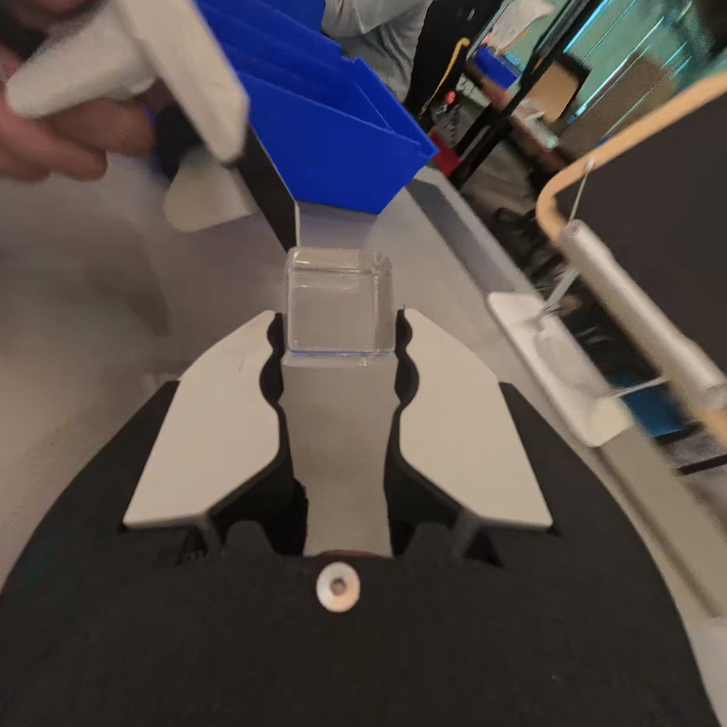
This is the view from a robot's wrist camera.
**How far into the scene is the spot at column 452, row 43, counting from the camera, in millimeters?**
About 1110mm.

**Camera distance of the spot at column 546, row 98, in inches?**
About 89.3in.

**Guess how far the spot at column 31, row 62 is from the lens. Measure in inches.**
About 3.5in.

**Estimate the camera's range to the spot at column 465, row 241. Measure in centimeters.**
About 57.3cm.

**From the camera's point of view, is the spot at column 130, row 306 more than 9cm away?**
Yes.

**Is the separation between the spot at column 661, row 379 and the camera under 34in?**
Yes.

